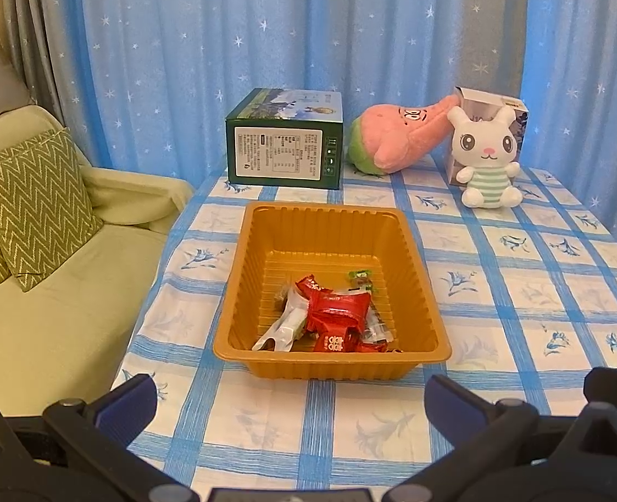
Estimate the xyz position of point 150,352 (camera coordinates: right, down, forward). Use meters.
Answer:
(-0.169, 0.107, 0.408)

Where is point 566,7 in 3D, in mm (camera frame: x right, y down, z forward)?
(613, -586, 697)

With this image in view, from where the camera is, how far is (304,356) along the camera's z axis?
13.43 inches

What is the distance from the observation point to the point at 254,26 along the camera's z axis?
0.933 metres

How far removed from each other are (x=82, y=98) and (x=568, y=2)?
148.4 centimetres

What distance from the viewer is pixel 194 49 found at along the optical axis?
40.94 inches

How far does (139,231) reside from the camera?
1219 mm

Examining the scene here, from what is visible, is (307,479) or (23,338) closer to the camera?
(307,479)

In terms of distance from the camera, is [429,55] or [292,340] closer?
[292,340]

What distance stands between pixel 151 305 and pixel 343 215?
27.5cm

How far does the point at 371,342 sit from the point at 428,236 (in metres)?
0.259

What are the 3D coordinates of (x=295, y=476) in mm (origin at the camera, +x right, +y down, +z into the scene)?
(-9, 190, 309)

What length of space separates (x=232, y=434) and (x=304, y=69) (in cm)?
91.3

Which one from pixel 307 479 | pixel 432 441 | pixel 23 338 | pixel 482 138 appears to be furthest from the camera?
pixel 23 338

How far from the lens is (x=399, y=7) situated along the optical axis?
848 millimetres

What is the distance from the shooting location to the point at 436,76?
2.994 feet

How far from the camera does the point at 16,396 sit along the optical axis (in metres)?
0.685

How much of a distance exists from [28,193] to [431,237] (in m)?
1.039

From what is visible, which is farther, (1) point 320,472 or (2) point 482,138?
(2) point 482,138

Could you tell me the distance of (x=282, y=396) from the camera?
377mm

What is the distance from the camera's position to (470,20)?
2.457 feet

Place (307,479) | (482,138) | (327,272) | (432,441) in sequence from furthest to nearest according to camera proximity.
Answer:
(482,138), (327,272), (432,441), (307,479)
